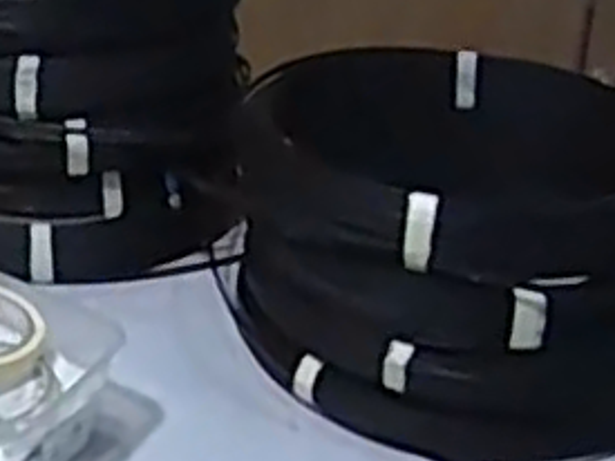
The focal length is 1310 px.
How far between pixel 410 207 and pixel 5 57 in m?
0.287

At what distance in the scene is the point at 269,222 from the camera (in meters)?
0.765

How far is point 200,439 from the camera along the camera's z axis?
0.747m

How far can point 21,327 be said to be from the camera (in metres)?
0.735

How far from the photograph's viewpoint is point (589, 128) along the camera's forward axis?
2.801 feet

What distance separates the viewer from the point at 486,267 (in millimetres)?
697

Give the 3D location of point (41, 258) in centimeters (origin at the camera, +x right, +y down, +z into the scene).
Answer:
(-17.9, 1.9, 87.7)

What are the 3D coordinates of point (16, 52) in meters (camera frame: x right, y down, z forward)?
(-0.184, -0.113, 0.818)

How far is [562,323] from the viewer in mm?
708

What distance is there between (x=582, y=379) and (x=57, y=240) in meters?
0.365

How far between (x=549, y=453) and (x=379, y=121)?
322 mm

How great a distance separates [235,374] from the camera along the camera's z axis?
2.638 feet

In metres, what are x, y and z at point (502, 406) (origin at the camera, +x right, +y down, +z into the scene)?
(0.105, 0.095, 0.724)

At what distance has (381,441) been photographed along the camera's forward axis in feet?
2.477

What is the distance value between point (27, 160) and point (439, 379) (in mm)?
307

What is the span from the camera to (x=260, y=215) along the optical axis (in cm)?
76.9

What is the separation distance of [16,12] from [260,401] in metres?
0.295

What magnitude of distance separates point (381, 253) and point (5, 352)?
21.5 centimetres
